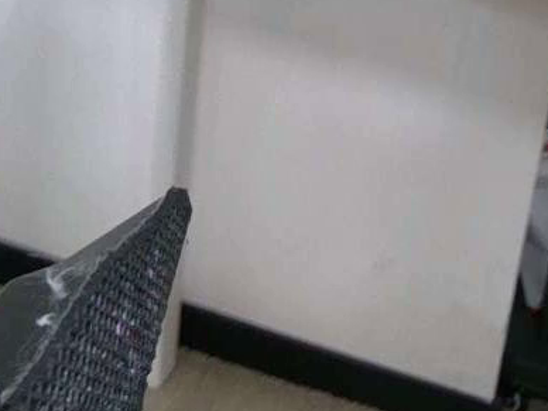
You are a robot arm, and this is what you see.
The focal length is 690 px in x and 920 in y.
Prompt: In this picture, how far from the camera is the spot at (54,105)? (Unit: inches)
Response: approx. 36.6 inches

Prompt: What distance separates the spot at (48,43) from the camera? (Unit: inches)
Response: approx. 35.8 inches

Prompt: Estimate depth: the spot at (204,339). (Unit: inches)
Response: approx. 36.2 inches

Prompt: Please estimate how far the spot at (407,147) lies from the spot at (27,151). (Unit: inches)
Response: approx. 19.4 inches

